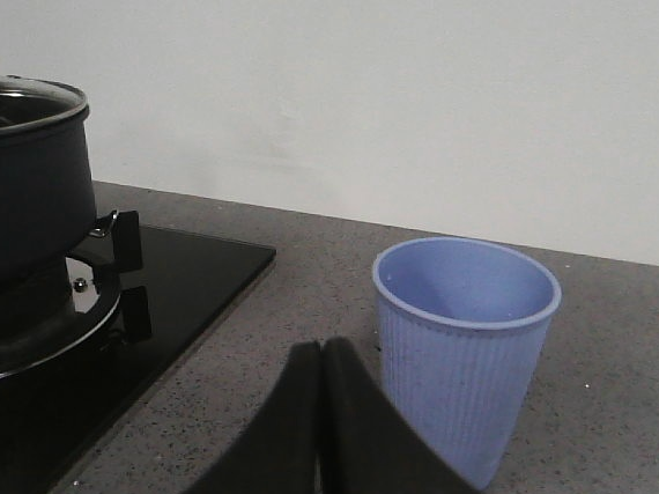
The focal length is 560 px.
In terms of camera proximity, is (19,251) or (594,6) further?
(594,6)

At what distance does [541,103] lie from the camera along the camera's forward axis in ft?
1.618

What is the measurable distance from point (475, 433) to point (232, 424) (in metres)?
0.137

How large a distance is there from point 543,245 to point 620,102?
14.0 cm

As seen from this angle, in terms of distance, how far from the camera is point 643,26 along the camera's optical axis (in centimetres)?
44.9

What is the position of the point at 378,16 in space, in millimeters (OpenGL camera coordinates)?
(44, 208, -507)

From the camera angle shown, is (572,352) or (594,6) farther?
(594,6)

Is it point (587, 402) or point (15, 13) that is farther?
point (15, 13)

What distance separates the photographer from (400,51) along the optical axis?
0.513m

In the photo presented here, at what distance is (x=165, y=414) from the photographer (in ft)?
1.074

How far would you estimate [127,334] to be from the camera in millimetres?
385

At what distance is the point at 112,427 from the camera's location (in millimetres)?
317

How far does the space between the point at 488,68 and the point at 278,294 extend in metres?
0.269

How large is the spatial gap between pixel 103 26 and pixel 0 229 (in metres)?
0.357

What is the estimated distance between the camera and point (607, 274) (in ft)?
1.579

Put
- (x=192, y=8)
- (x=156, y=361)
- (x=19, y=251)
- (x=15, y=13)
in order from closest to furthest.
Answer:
1. (x=19, y=251)
2. (x=156, y=361)
3. (x=192, y=8)
4. (x=15, y=13)

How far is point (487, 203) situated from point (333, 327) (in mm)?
222

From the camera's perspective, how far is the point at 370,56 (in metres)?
0.522

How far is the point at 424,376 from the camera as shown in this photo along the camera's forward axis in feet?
0.803

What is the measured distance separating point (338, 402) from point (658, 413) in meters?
0.322

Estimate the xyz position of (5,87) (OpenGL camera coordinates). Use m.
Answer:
(-0.226, 0.111, -0.395)

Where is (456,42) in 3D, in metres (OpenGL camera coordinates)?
(0.112, 0.180, -0.496)

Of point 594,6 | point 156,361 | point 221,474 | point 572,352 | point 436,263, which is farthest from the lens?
point 594,6
